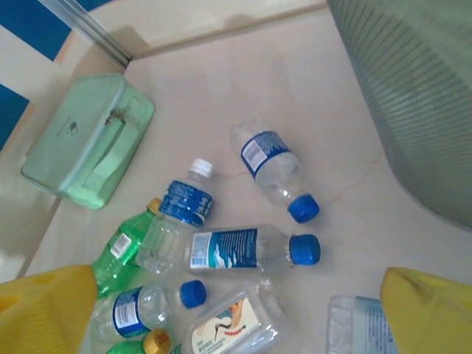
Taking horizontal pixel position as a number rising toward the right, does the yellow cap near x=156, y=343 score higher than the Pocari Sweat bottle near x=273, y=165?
no
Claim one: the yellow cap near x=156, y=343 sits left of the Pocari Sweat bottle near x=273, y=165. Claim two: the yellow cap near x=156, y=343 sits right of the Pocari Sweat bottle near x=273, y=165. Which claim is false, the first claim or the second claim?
the second claim
